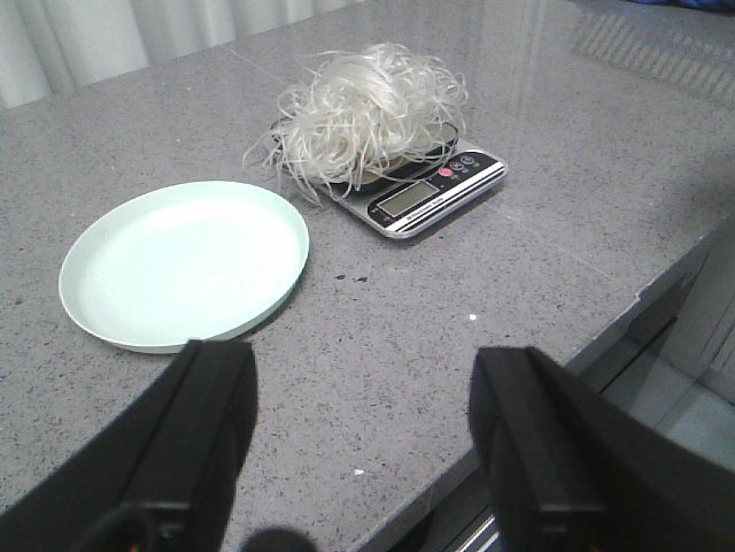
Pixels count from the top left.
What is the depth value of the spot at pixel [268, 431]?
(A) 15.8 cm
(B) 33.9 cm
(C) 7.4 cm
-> (B)
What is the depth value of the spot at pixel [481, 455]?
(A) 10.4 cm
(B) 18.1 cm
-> (A)
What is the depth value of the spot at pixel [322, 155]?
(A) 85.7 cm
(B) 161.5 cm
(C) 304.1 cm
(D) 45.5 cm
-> (D)
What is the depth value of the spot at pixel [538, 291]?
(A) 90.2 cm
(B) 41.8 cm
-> (B)
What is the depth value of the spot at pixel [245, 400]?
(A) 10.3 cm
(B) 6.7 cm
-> (A)
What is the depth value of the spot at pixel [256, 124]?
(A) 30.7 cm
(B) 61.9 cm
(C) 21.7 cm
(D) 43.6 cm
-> (B)
